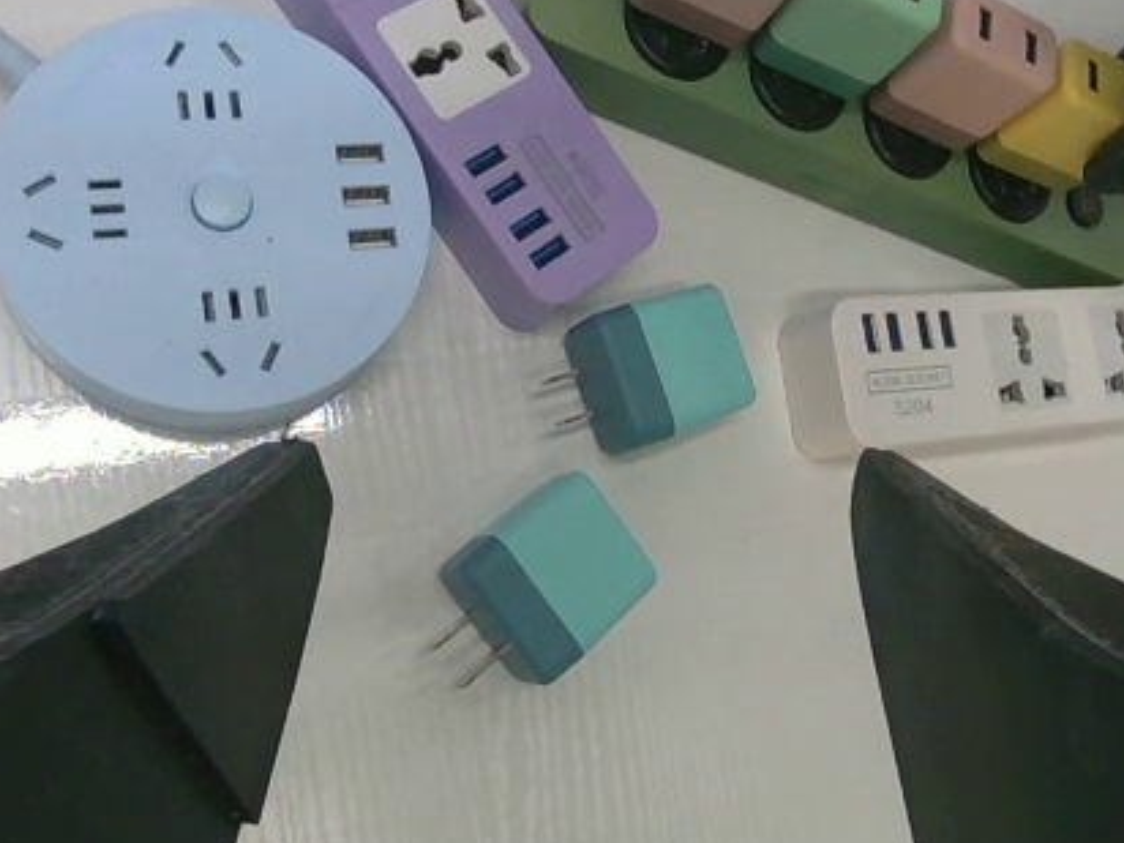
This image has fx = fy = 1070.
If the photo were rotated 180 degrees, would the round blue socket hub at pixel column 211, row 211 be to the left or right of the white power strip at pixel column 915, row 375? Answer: right
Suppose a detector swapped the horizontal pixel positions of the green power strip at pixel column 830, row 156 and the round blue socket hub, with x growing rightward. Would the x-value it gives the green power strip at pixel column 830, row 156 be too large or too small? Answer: too small
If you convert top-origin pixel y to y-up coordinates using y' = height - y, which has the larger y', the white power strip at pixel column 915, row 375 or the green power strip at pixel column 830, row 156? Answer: the green power strip
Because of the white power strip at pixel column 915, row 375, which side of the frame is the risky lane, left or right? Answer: right
